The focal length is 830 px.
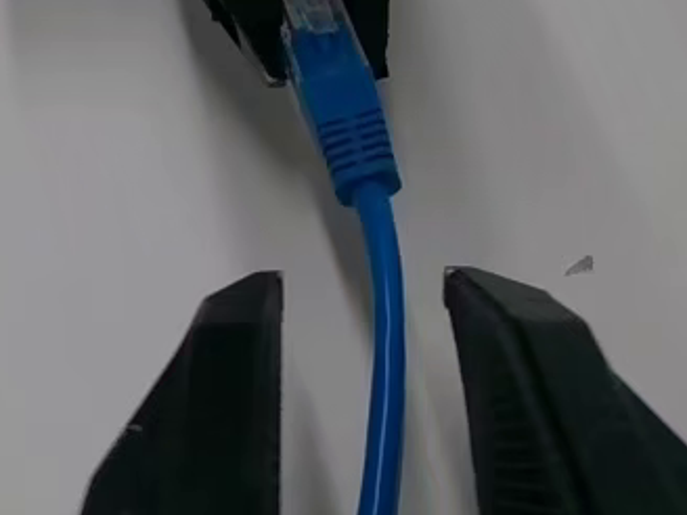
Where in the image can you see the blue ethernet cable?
[373,411]

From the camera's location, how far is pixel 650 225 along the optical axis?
171 mm

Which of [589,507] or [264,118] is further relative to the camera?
[264,118]

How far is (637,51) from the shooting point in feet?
0.63

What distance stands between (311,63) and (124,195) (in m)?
0.05

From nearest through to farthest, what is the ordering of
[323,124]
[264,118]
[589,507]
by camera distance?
1. [589,507]
2. [323,124]
3. [264,118]

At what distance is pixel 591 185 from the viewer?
173mm

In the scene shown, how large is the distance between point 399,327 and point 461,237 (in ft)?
0.18

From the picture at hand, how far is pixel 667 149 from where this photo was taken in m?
0.18

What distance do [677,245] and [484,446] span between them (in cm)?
10.0

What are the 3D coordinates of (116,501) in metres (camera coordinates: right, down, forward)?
(-0.018, 0.019, 0.064)

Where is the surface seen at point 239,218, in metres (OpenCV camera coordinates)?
(-0.020, -0.008, 0.158)

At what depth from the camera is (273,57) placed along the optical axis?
0.457ft

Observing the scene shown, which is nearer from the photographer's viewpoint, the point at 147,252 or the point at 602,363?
the point at 602,363

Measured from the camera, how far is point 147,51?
0.17 meters

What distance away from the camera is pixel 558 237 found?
0.546ft

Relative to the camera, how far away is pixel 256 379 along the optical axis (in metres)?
0.07

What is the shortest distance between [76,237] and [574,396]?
0.351ft
